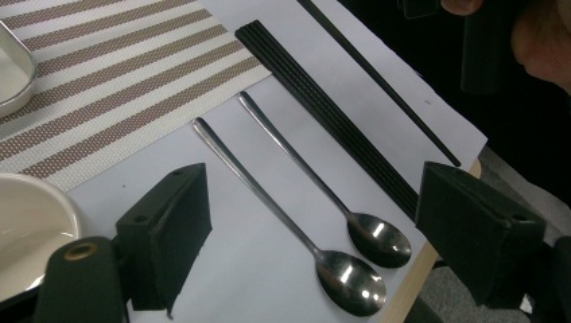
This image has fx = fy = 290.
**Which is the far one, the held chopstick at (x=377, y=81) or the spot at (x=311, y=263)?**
the held chopstick at (x=377, y=81)

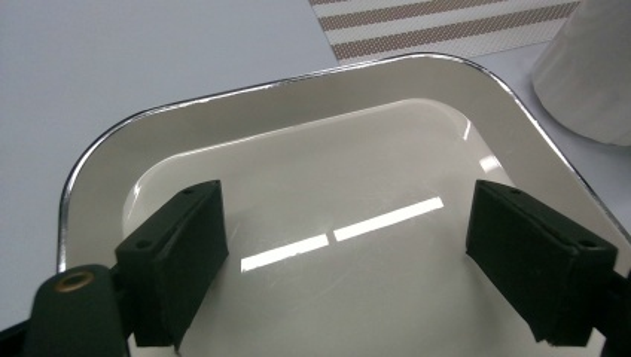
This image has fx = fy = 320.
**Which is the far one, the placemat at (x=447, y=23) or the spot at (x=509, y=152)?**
the placemat at (x=447, y=23)

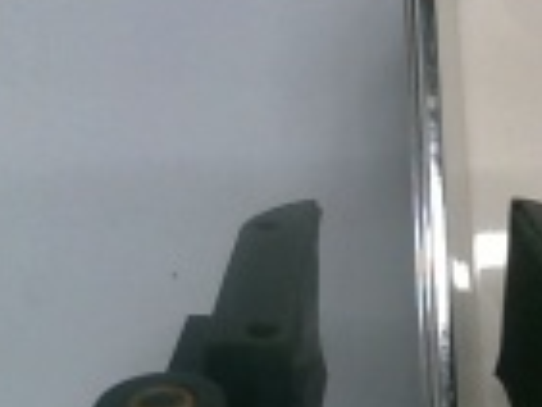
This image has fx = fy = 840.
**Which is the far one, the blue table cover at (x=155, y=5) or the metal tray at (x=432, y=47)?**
the blue table cover

